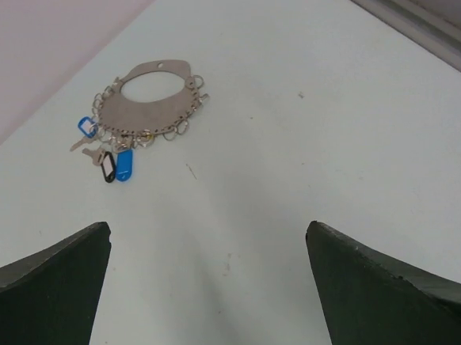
you're the gripper. is the blue tag at pixel [123, 165] less than 21 cm from your fingertips?

no

